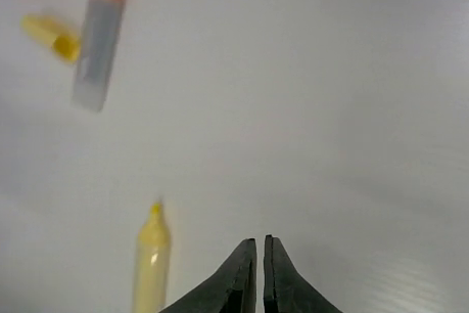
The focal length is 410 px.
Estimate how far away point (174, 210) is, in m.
0.276
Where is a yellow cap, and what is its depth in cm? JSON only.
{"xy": [46, 30], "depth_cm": 28.0}
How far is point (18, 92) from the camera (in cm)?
32.0
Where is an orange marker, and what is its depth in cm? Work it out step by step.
Position in the image: (103, 9)
Endpoints: (84, 26), (117, 32)
Apparent span = sqrt((117 - 84)**2 + (32 - 26)**2) = 34 px
Real span ~ 2.3 cm
Distance = focal length * real span / apparent span = 410 * 2.3 / 34 = 27.7 cm
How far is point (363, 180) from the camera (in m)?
0.221
